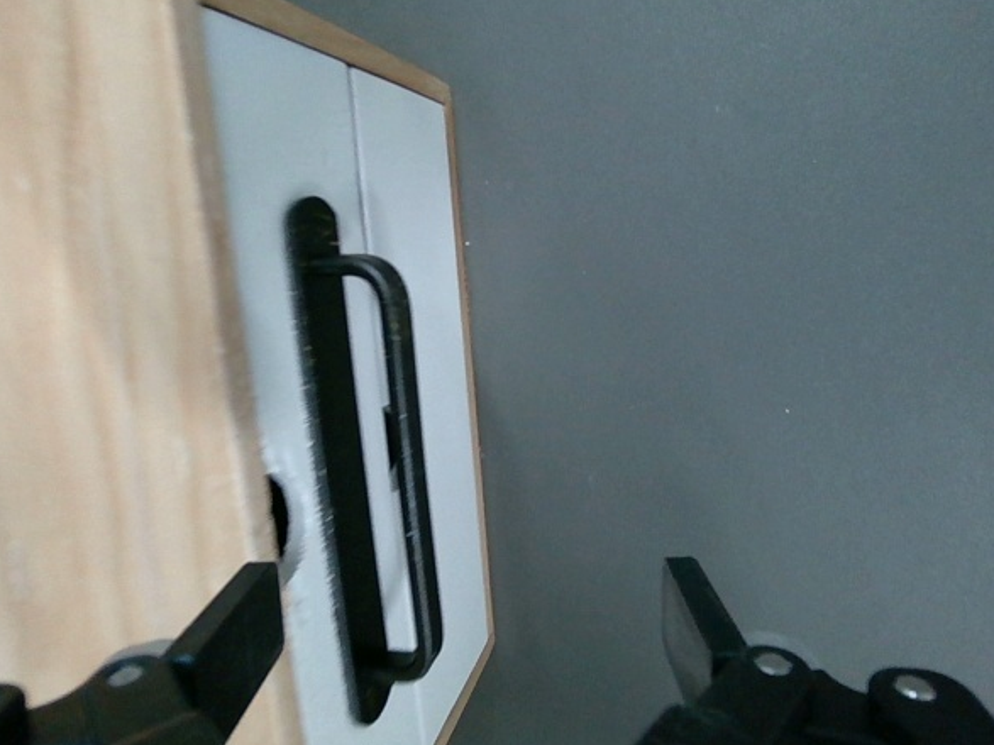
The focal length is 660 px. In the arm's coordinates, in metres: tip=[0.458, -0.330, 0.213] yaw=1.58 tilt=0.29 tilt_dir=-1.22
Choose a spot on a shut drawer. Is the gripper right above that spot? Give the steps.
Shut drawer: pixel (298, 280)
Where the gripper would land: (602, 391)
Gap right in the image ≈ -0.077 m
Gap up in the image ≈ 0.077 m
Image right, in the arm's axes = (cos(yaw), sin(yaw)) = (cos(1.58), sin(1.58)) = (-0.009, 1.000)
Image up, in the arm's axes = (-sin(yaw), cos(yaw)) = (-1.000, -0.009)
Move = gap right × image right + gap up × image up = -0.077 × (-0.009, 1.000) + 0.077 × (-1.000, -0.009) = (-0.076, -0.078) m
New position = tip + move = (0.458, -0.330) + (-0.076, -0.078) = (0.382, -0.408) m
Length of the move = √((-0.076)² + (-0.078)²) = 0.109 m
Lined up (within 0.02 m)? 0.109 ≥ 0.02, so no
